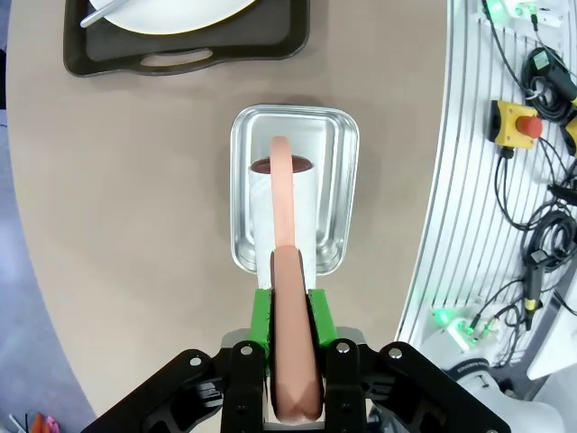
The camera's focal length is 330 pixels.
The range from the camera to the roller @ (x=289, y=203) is 173 mm.
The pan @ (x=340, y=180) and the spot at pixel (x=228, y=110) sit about 152 mm from each other.
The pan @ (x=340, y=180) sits 376 mm from the camera.
